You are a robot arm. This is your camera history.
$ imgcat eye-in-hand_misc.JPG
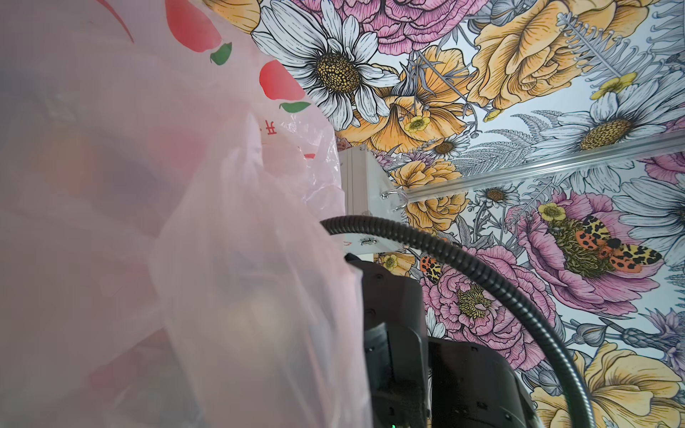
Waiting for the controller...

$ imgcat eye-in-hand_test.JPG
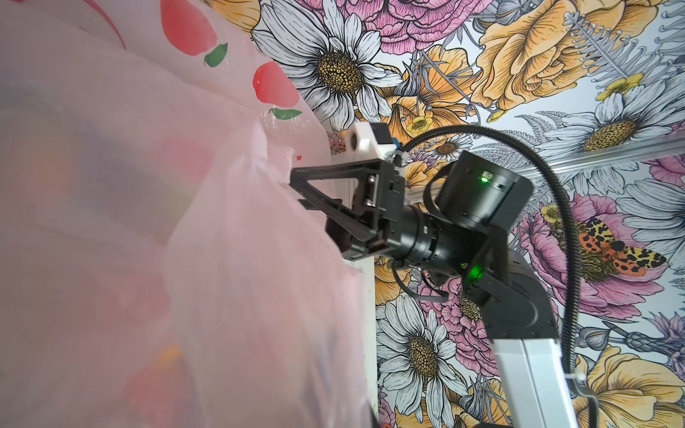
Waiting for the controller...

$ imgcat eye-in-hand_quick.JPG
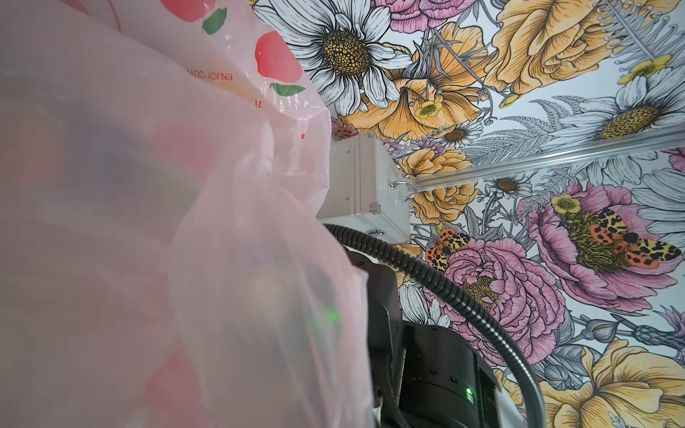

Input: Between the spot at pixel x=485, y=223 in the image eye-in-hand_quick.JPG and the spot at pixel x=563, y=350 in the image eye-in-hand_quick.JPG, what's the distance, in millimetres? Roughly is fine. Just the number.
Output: 352
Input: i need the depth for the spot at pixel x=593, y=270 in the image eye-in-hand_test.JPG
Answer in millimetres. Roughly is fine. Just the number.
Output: 641
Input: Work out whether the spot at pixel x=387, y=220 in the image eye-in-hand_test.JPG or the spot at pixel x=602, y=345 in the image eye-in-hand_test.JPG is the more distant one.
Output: spot at pixel x=602, y=345 in the image eye-in-hand_test.JPG
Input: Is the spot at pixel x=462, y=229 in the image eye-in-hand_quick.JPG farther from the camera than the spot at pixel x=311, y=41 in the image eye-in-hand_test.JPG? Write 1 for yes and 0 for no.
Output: 1
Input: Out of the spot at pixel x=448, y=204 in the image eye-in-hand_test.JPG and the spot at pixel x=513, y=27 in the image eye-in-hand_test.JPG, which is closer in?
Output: spot at pixel x=448, y=204 in the image eye-in-hand_test.JPG
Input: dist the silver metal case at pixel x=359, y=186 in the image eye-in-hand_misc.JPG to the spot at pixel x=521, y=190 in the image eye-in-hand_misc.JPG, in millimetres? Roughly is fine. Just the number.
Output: 651
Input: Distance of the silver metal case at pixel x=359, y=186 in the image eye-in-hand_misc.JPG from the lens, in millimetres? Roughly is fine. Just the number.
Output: 474
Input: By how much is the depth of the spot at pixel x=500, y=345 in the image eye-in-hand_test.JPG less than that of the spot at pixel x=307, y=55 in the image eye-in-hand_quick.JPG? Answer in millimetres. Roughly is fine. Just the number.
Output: 263
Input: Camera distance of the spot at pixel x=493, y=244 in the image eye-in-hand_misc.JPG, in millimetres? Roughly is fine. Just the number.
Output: 778
